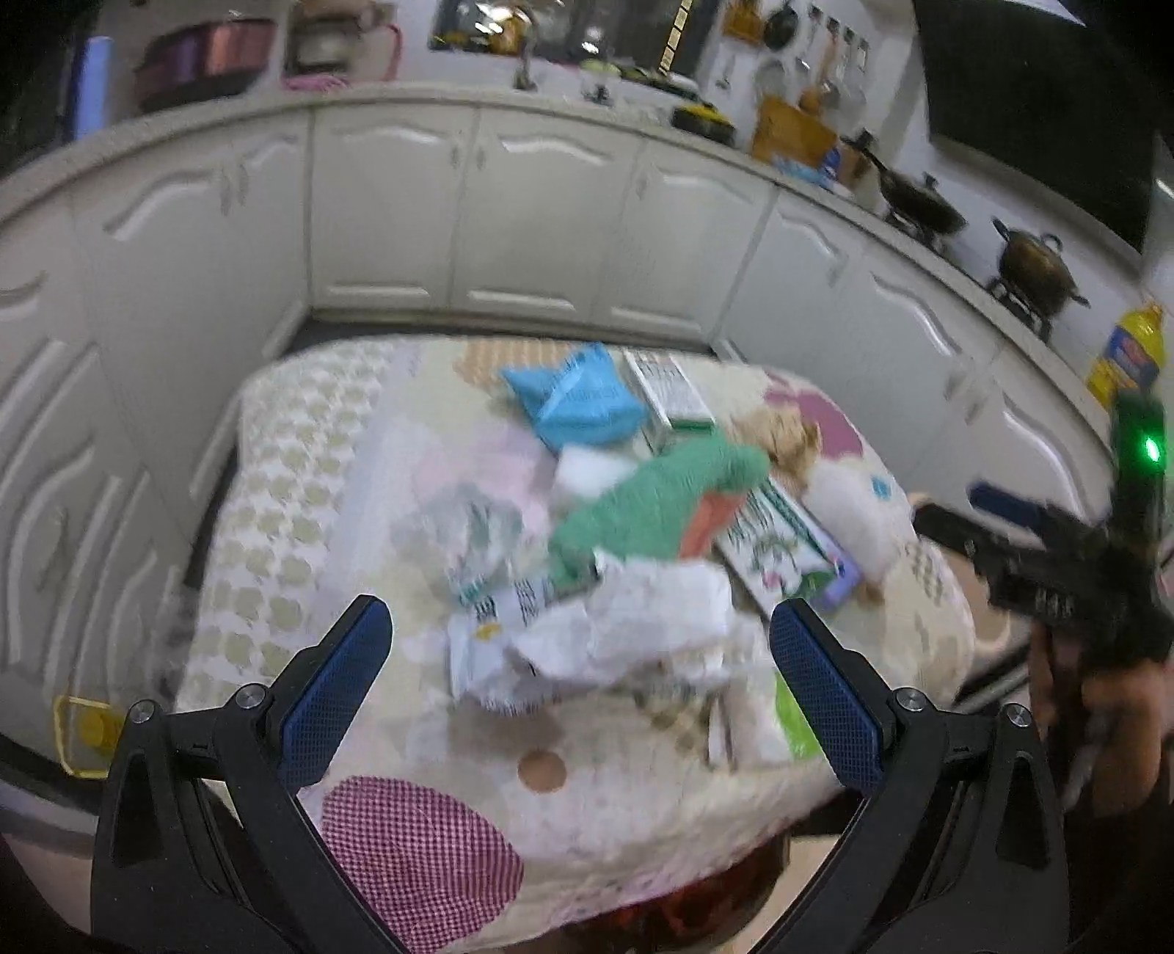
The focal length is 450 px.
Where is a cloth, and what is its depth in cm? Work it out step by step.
Location: (646, 514)
Opposite edges: (631, 476), (680, 550)
Apparent size = √((680 − 631)² + (550 − 476)²) = 89 px
True size ≈ 4.7 cm
Depth = focal length × true size / apparent size = 450 × 4.7 / 89 = 23.8 cm
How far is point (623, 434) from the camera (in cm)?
31.3
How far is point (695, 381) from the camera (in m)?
0.429
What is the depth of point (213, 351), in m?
0.625
